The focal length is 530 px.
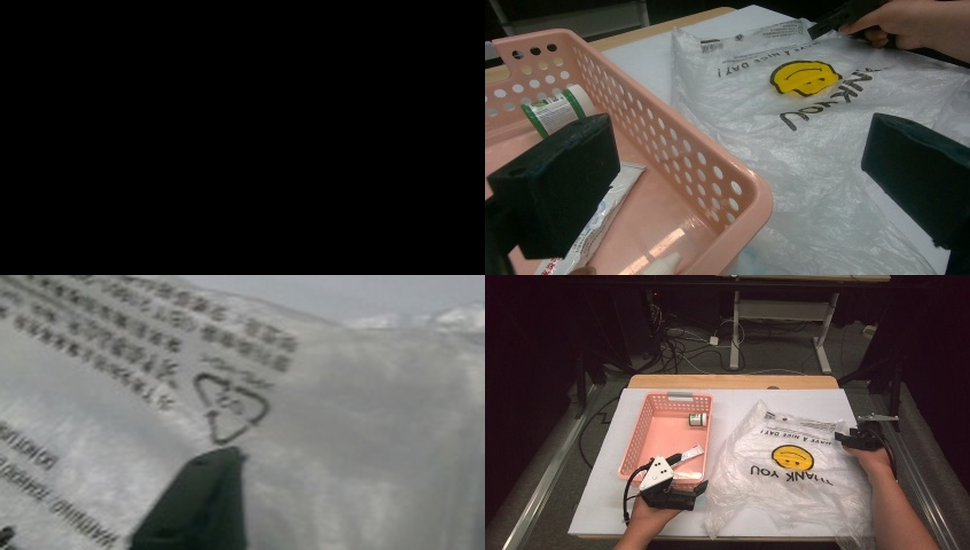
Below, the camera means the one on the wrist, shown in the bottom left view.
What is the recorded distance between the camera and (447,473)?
10.4 cm

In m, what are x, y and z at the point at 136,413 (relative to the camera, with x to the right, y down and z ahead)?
(-0.027, 0.001, 0.144)

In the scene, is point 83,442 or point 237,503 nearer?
point 237,503

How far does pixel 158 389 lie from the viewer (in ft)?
0.496

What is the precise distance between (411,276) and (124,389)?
89mm

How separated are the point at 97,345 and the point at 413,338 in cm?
8.8

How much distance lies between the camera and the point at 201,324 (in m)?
0.154

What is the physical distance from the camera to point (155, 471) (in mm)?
120

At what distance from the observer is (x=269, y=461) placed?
119 mm

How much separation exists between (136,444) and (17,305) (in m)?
0.069

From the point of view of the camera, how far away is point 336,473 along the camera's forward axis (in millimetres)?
111

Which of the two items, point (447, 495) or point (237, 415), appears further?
point (237, 415)

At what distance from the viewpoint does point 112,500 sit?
113 millimetres

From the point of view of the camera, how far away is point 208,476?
9.0cm

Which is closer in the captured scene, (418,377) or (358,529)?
(358,529)

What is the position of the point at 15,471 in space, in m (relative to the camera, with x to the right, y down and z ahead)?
(-0.056, 0.015, 0.142)

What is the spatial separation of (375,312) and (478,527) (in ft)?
0.246

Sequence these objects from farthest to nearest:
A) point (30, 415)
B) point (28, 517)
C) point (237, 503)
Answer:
1. point (30, 415)
2. point (28, 517)
3. point (237, 503)

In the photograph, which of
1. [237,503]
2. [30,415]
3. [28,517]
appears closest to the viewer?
[237,503]

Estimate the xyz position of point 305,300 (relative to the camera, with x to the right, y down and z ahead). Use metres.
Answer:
(0.019, -0.033, 0.157)

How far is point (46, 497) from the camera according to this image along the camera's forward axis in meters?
0.121

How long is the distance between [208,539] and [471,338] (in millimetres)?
100
